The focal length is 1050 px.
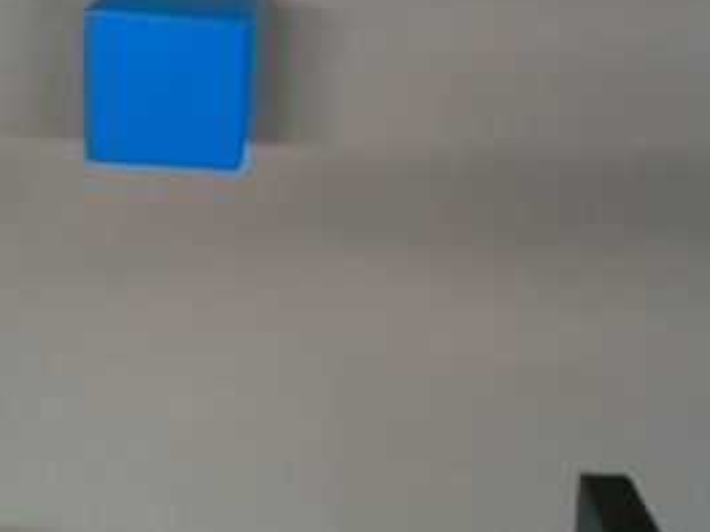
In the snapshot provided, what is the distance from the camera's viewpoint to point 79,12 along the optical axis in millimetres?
350

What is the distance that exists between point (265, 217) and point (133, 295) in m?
0.060

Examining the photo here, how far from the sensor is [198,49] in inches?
12.10

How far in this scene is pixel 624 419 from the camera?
437 mm

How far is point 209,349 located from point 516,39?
168 mm

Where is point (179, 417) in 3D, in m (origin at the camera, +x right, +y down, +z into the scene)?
(-0.070, 0.059, 0.428)

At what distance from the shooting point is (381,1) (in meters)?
0.352

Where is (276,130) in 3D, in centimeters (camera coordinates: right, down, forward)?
(-2.8, -4.9, 37.3)

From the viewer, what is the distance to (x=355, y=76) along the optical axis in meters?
0.365

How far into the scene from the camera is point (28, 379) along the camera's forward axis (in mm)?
417

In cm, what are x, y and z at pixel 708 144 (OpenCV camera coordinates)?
(13.0, -4.5, 38.2)

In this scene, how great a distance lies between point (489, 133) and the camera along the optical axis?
1.236ft

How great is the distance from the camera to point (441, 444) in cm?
44.0

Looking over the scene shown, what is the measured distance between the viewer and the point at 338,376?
0.422 meters

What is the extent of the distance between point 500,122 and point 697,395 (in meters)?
0.147

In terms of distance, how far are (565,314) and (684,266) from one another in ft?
0.161
